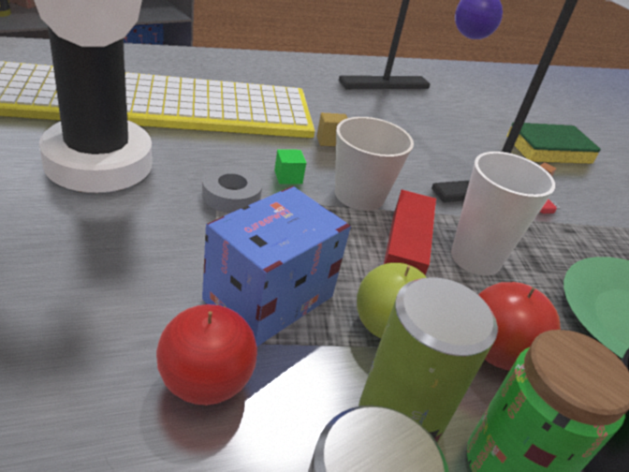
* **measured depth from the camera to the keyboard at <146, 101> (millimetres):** 718
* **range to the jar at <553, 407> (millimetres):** 322
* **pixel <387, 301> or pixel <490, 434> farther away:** pixel <387, 301>
